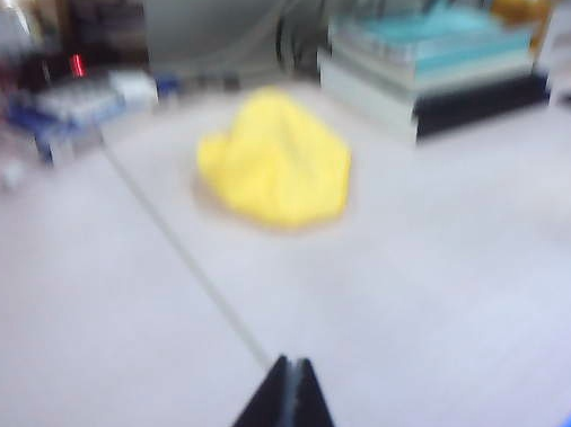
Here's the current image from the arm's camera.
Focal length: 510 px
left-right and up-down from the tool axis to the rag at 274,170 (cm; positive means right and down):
[-6.0, 16.5]
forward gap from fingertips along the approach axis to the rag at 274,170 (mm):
358
